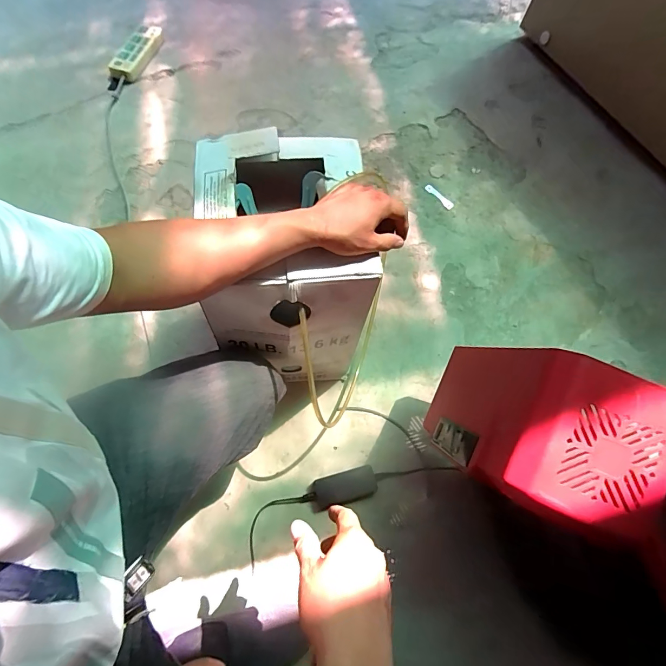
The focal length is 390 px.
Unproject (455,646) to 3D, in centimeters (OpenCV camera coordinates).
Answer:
(21.7, 56.1, 70.8)

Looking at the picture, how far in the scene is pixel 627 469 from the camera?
1.383ft

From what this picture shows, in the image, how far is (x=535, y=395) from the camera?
461 mm

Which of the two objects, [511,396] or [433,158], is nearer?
[511,396]

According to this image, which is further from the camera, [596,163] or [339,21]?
[339,21]

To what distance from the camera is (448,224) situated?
1.047m

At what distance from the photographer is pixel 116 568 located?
0.329m

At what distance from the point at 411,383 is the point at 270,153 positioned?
557 mm

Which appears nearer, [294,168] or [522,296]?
[294,168]

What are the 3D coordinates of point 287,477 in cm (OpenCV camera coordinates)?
(-9.3, 29.0, 78.0)

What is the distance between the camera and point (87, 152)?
1.023 meters

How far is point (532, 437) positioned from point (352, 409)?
45.5cm

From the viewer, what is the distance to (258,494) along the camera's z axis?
764mm

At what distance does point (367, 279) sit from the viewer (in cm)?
50.2

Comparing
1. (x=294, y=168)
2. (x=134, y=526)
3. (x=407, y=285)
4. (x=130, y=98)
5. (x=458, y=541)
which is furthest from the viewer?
(x=130, y=98)

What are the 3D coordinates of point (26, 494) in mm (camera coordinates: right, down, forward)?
(-182, 96, 222)

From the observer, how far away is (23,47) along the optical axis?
1.213 metres

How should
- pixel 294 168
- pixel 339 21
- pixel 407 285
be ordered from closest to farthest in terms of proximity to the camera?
pixel 294 168 → pixel 407 285 → pixel 339 21

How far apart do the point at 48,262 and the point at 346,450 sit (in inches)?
25.40

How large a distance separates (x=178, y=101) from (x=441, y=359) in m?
1.011

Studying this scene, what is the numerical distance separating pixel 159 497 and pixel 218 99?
3.652ft

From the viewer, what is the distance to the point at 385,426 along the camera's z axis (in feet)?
2.774

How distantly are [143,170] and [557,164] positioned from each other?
115.7 centimetres
